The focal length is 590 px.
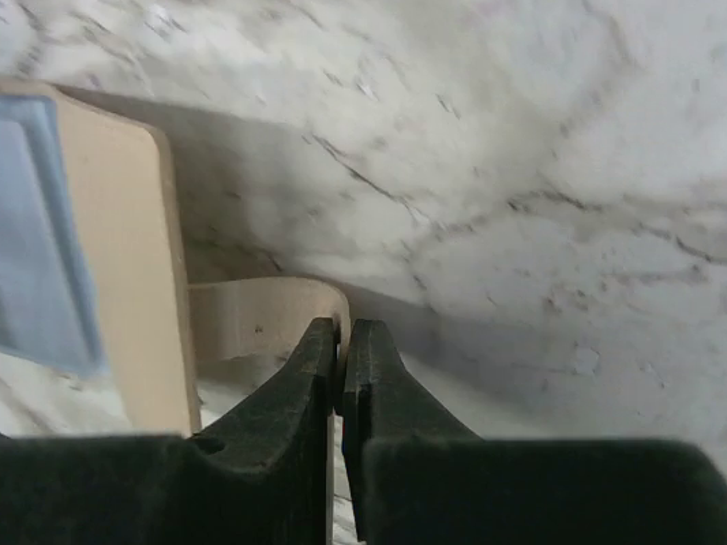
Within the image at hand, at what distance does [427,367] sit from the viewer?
0.153m

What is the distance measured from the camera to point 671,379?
0.407ft

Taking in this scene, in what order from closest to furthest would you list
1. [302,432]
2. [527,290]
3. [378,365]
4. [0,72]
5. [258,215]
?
[302,432] < [378,365] < [527,290] < [258,215] < [0,72]

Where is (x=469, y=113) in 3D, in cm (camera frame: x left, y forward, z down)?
(-2.2, 11.9, -3.2)

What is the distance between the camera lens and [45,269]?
0.601 feet

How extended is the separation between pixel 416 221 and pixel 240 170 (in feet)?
0.163

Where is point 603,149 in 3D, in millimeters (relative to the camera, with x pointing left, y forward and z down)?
(-46, 111, -23)

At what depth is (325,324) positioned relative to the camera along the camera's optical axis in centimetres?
13.6

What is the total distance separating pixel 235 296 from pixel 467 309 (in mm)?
63

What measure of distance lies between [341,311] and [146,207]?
0.054 metres

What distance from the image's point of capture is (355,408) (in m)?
0.093

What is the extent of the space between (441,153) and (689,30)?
0.051 meters

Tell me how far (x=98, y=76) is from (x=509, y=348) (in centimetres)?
13.1

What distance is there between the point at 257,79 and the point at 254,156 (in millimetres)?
19

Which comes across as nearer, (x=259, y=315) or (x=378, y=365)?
(x=378, y=365)

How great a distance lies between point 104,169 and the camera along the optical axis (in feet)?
0.459

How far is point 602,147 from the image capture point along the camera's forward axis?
0.363 feet

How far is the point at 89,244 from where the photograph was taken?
15.6 centimetres

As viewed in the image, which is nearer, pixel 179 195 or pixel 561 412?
pixel 561 412

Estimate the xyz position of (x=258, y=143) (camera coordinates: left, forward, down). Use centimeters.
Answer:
(2.6, 14.7, -3.2)

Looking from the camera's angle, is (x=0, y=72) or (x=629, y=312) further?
(x=0, y=72)

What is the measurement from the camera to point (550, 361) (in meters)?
0.136

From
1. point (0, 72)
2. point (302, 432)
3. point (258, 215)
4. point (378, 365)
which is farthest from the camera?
point (0, 72)
